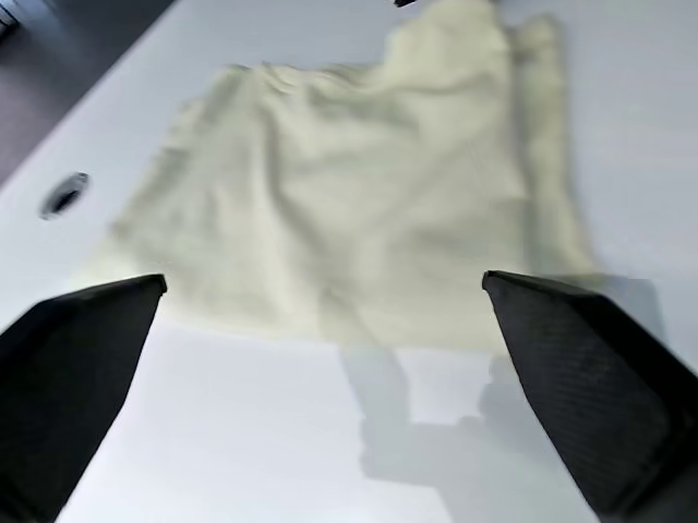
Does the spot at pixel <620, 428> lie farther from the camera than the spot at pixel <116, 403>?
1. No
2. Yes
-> 1
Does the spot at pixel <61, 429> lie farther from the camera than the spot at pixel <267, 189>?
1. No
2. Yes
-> 1
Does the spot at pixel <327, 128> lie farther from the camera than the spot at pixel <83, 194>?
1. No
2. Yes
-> 1
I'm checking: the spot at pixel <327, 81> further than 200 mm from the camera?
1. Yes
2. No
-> 1
